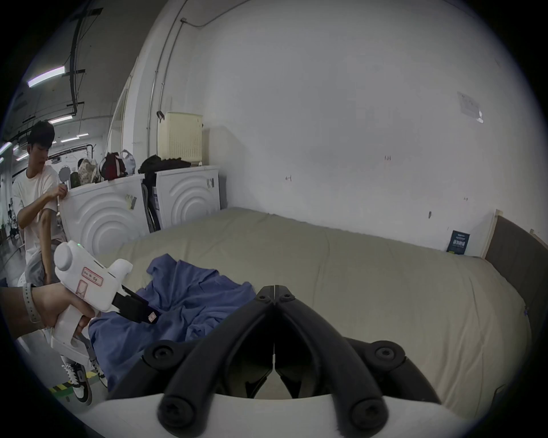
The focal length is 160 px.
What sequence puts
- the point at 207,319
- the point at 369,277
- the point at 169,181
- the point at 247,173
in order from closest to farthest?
1. the point at 207,319
2. the point at 369,277
3. the point at 169,181
4. the point at 247,173

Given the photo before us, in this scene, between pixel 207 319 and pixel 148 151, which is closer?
pixel 207 319

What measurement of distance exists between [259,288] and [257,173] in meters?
0.972

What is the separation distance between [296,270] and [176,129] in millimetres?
1358

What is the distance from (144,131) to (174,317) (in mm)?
1885

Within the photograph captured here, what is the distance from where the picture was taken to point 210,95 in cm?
126.2

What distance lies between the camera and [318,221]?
3.533 feet

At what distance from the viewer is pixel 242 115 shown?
1154 mm

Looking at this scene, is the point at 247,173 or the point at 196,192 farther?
the point at 247,173

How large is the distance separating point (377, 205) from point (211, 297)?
0.969m

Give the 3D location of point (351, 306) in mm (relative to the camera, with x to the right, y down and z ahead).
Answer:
(210, 237, 370)

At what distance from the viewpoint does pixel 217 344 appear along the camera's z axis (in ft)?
0.163

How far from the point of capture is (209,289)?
411 mm

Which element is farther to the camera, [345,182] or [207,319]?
[345,182]

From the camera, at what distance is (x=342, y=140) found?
85.8 centimetres

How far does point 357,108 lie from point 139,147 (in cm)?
198.6

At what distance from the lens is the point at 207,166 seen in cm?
115.8

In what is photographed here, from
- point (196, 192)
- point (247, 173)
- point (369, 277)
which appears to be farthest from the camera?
point (247, 173)

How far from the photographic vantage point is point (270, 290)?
0.331ft

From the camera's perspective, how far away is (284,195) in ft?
3.817

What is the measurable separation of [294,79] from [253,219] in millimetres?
1041

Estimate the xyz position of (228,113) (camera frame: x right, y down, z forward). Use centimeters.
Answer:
(-41.3, -94.9, 121.9)

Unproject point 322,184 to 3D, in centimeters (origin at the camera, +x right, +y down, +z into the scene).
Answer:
(31.4, -22.7, 100.0)
